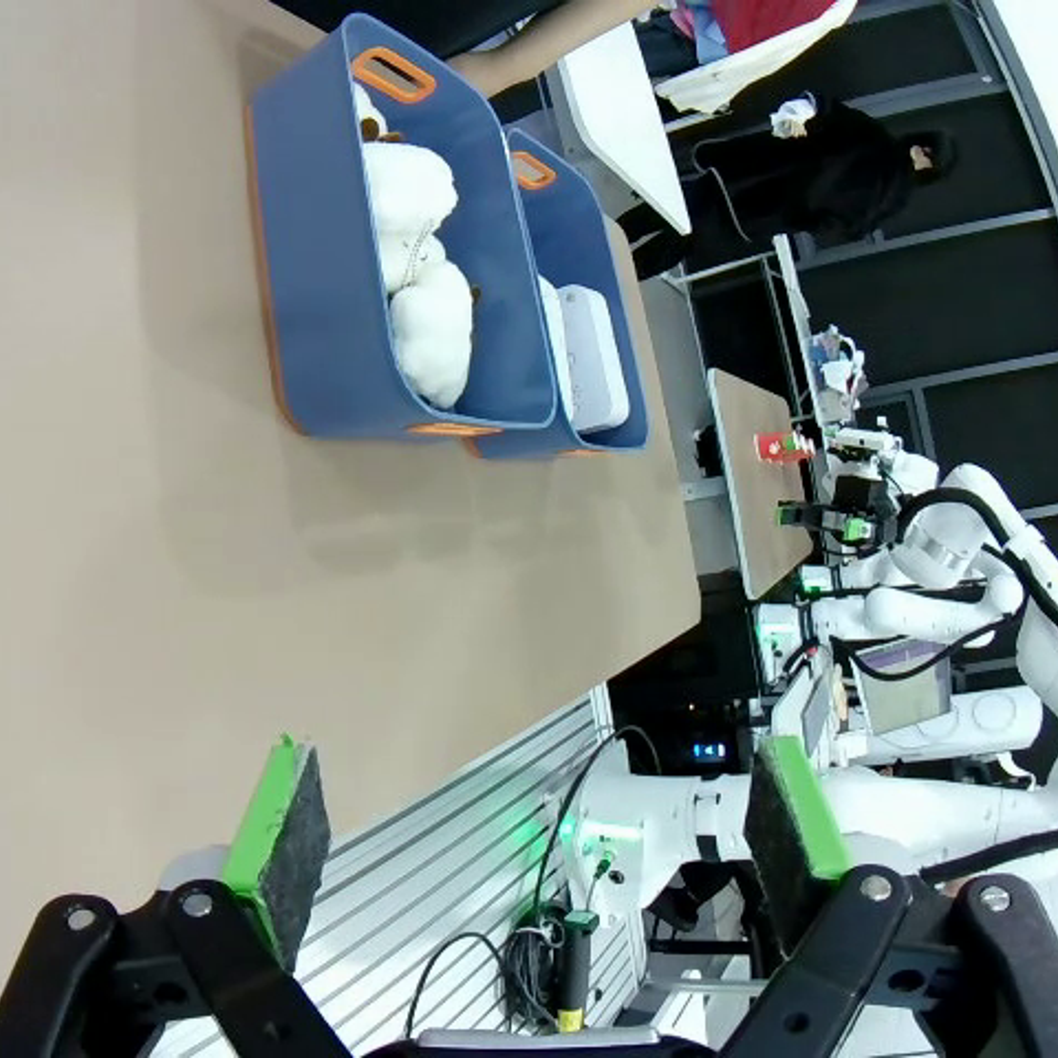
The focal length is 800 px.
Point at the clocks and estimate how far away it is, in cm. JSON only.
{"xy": [587, 360], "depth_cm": 71.3}
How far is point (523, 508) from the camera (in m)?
0.708
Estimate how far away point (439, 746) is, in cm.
54.9
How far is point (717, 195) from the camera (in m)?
3.062
